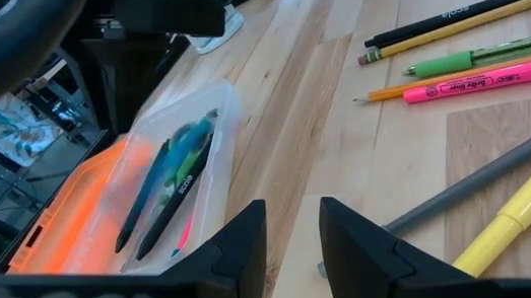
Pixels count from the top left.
[request] In the camera's view, shifting the gripper which way, left or right, would widen the sideways gap to the grey pencil @ [491, 174]?
[reply] Left
[request] Measuring x from the photo's centre, increasing to the left, is the yellow pencil @ [466, 24]'s horizontal error positive or negative?
[reply] Negative
[request] In a top-to-bottom list of what's in the photo, would the yellow highlighter @ [521, 210] be placed ahead of the pink highlighter @ [496, 78]?
[reply] No
[request] If someone blew on the yellow highlighter @ [521, 210] from the side facing the middle of the photo, which way would it drift in the image, left or right?
[reply] Right
